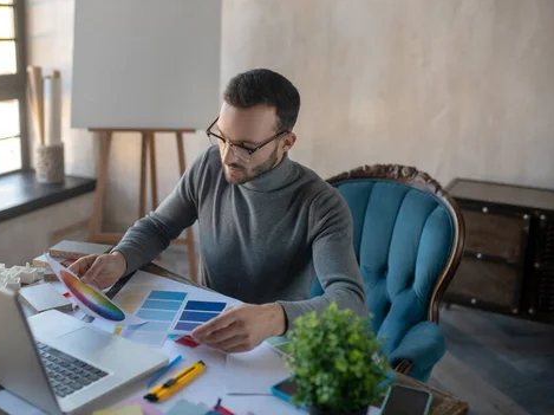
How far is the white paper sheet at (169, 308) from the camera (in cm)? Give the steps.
Opposite edges: (134, 274), (239, 303)
Actual size across the view ≈ 25.5 cm
Size in pixels = sqrt((239 - 134)^2 + (303 - 274)^2) = 109 px
Focal length ≈ 630 px
Distance from the camera = focal length * actual size / size in pixels = 630 * 25.5 / 109 = 147.4 cm
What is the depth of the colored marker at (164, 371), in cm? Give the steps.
Opposite edges: (145, 386), (181, 355)
Actual size across the view ≈ 8.8 cm
Size in pixels = sqrt((181 - 145)^2 + (386 - 355)^2) = 48 px
Distance from the camera = focal length * actual size / size in pixels = 630 * 8.8 / 48 = 115.5 cm
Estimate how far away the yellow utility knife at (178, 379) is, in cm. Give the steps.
Opposite edges: (147, 400), (205, 364)
Actual size across the view ≈ 12.2 cm
Size in pixels = sqrt((205 - 147)^2 + (400 - 364)^2) = 68 px
Distance from the camera = focal length * actual size / size in pixels = 630 * 12.2 / 68 = 113.0 cm
